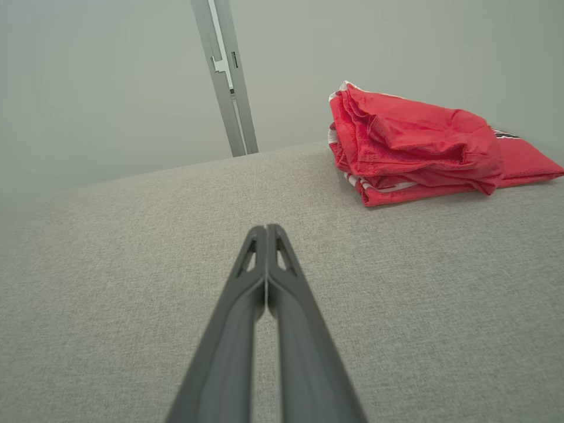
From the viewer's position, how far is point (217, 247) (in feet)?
0.945

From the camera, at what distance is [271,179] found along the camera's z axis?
0.390 m

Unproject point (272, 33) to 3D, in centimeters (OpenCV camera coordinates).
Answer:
(-2.2, -41.1, 66.0)

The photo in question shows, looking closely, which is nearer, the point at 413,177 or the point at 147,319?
the point at 147,319

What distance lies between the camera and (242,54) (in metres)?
0.680

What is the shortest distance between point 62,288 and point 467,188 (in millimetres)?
420

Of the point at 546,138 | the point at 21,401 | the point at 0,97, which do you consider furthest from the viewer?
the point at 546,138

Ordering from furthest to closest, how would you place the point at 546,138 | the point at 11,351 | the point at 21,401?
the point at 546,138 → the point at 11,351 → the point at 21,401

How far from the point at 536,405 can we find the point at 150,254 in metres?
0.312

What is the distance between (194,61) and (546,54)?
86.7 cm

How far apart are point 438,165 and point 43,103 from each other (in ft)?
2.931

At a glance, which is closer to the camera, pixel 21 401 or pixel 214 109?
pixel 21 401

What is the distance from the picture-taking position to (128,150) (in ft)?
2.542

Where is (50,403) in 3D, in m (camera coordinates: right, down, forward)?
(-0.166, 0.139, 0.189)

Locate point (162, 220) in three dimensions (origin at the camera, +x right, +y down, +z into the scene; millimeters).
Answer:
(-145, 10, 343)

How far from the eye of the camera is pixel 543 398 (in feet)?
0.535

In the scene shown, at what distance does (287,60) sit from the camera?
695 millimetres

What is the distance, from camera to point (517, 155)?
32.2cm

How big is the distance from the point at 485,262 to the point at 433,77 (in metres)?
0.666

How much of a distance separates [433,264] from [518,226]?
93mm

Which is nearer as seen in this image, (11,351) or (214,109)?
(11,351)

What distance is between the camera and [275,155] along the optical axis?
475 millimetres

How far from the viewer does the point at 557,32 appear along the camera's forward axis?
0.708 m
